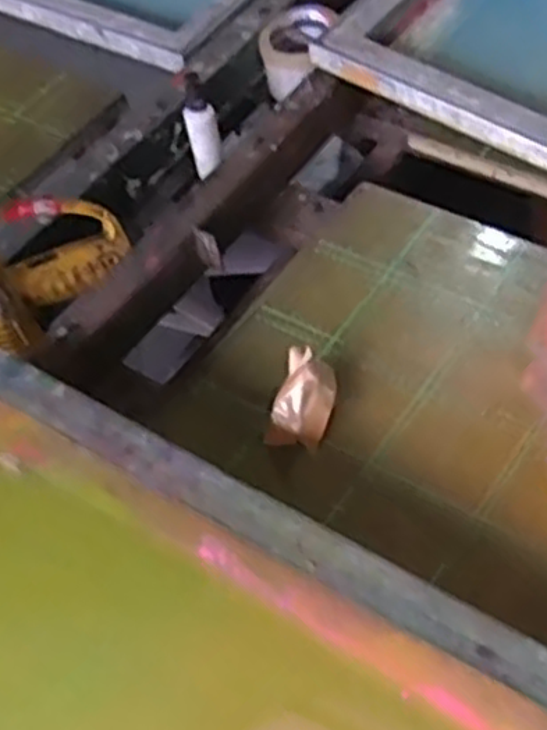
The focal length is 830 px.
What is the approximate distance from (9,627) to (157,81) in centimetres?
68.4

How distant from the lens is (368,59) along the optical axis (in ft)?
3.020

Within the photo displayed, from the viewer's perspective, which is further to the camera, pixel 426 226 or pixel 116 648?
pixel 426 226

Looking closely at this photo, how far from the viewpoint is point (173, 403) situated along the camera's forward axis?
2.466 ft

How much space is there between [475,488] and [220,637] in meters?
0.240

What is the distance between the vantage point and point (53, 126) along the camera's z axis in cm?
103.6

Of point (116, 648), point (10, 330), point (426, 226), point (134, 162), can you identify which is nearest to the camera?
point (116, 648)

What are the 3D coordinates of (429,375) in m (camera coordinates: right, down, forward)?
(0.141, 0.013, 0.745)

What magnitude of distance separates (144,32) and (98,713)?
2.693 ft

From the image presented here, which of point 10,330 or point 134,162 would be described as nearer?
point 10,330

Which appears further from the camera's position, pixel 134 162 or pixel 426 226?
pixel 134 162

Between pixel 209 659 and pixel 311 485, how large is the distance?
187 mm

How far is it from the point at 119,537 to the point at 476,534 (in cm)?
27.9

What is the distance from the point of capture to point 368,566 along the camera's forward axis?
1.889 ft

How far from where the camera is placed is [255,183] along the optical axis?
0.877 meters

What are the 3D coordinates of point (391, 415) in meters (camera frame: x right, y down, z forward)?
(0.105, 0.048, 0.728)

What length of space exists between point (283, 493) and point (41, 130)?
56.4 cm

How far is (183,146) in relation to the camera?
0.967m

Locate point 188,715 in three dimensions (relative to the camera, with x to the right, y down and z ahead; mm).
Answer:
(-58, 238, 540)

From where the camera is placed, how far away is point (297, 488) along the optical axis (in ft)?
2.282

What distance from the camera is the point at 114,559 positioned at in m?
0.613

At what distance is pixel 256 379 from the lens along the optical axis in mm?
754

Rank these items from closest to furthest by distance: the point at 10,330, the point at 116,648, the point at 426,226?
the point at 116,648, the point at 10,330, the point at 426,226
